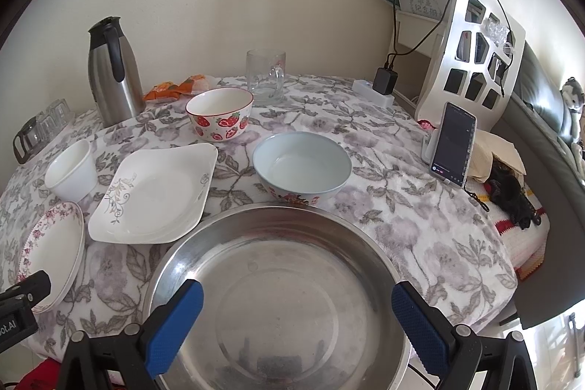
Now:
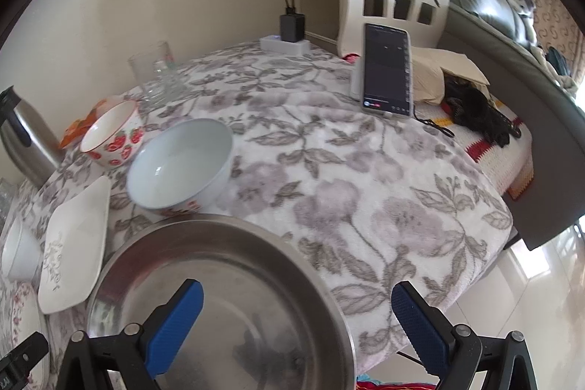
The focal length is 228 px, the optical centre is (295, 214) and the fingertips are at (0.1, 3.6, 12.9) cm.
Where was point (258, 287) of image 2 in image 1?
[345, 278]
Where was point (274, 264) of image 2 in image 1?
[366, 261]
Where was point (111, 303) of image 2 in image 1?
[194, 256]
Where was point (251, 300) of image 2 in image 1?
[336, 286]
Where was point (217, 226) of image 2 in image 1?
[329, 221]
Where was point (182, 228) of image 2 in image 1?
[295, 214]
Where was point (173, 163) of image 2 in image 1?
[291, 160]
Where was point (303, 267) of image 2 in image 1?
[392, 271]
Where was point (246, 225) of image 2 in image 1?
[353, 228]
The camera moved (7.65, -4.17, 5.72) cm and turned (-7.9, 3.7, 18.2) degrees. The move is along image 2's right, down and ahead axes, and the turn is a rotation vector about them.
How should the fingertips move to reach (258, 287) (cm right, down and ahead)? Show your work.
In image 1: (345, 278)
Lens distortion: small
With the camera's turn undone = (345, 278) rotated by (7.9, -3.7, -18.2) degrees = (341, 229)
Shift in x = 341 - 258 = 83 px
Pixels from centre = 341 - 295 = 46 px
Depth = (focal length * move right - pixels from centre * move ahead) / shift = (228 * 7.65 - 46 * 5.72) / 83 = (1744.2 - 263.12) / 83 = 1481.08 / 83 = 17.8 cm
Right of the camera ≈ -3.0 cm
Down from the camera ≈ 5.9 cm
Offset = (right, down, depth) - fingertips = (-3.0, 5.9, 17.8) - (0.1, 3.6, 12.9) = (-3.1, 2.3, 4.9) cm
Would the fingertips close on that exact spot? no
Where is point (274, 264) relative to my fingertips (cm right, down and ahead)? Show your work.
In image 1: (366, 261)
Lens distortion: small
With the camera's turn undone = (366, 261) rotated by (7.9, -3.7, -18.2) degrees = (355, 208)
Shift in x = 355 - 274 = 81 px
Pixels from centre = 355 - 295 = 60 px
Depth = (focal length * move right - pixels from centre * move ahead) / shift = (228 * 7.65 - 60 * 5.72) / 81 = (1744.2 - 343.2) / 81 = 1401 / 81 = 17.3 cm
Right of the camera = (x - centre x) * depth / focal length = (274 - 295) * 17.3 / 228 = -1.6 cm
Down from the camera = (y - centre y) * depth / focal length = (264 - 214) * 17.3 / 228 = 3.8 cm
Offset = (right, down, depth) - fingertips = (-1.6, 3.8, 17.3) - (0.1, 3.6, 12.9) = (-1.7, 0.2, 4.4) cm
Would the fingertips close on that exact spot? no
